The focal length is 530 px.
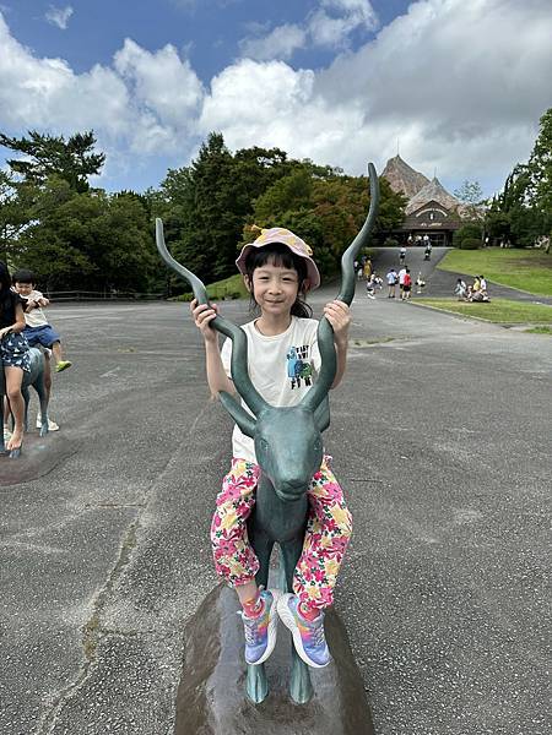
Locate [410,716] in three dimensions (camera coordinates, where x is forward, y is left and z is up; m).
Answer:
(2.11, -0.53, -1.38)

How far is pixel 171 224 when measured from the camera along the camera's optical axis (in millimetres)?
48125

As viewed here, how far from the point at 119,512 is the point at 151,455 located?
1245mm

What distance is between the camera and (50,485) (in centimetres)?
430

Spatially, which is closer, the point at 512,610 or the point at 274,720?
the point at 274,720

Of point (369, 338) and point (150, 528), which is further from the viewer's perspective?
point (369, 338)

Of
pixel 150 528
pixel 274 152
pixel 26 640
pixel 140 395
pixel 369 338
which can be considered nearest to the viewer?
pixel 26 640

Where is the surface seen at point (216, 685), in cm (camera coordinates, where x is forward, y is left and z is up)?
(204, 23, -122)

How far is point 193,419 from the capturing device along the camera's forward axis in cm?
625

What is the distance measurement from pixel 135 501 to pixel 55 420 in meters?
2.57

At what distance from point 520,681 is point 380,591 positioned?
799 mm

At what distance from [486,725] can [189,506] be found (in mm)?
2379

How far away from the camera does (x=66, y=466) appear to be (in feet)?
15.6

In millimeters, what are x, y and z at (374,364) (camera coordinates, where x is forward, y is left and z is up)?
(9617, -1785, 55)

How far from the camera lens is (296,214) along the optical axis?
3234 cm

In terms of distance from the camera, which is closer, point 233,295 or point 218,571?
point 218,571

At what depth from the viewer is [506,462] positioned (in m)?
4.96

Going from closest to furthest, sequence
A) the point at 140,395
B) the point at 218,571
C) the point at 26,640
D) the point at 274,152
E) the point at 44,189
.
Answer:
1. the point at 218,571
2. the point at 26,640
3. the point at 140,395
4. the point at 44,189
5. the point at 274,152

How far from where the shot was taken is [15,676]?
2311 millimetres

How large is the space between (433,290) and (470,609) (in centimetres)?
3063

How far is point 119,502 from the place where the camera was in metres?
4.01

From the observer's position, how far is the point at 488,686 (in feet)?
7.44

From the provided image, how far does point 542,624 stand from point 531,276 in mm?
39629
